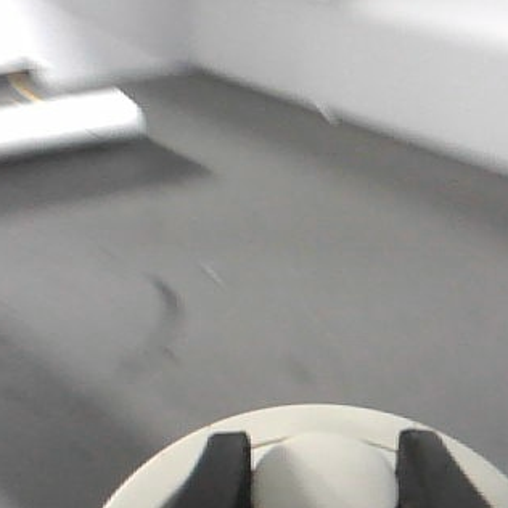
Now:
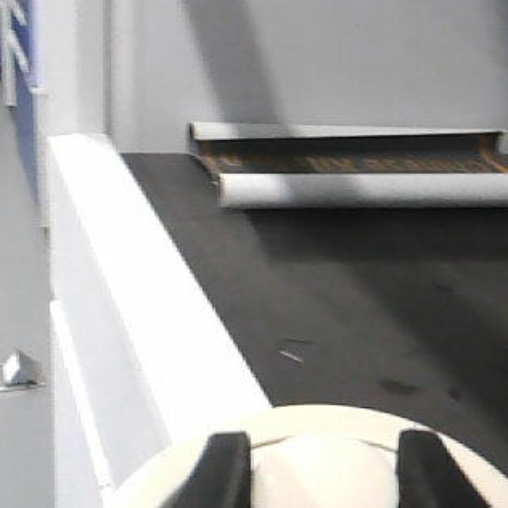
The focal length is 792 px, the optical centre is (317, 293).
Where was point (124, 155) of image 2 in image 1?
out of view
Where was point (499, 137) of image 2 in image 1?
[37, 72]
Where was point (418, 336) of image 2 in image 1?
out of view
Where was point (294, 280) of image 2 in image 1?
out of view
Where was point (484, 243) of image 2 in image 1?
out of view
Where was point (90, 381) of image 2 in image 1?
out of view
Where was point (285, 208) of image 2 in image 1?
out of view
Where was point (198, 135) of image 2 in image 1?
out of view
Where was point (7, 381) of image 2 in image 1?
out of view
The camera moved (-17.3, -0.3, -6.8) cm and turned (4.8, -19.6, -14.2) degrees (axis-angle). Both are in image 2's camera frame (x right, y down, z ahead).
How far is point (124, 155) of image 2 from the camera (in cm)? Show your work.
Same point in image 1: out of view, so can't triangulate
Depth by eye ≈ 85.3 cm
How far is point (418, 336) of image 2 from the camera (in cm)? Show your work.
Same point in image 1: out of view, so can't triangulate
Depth by eye ≈ 58.3 cm
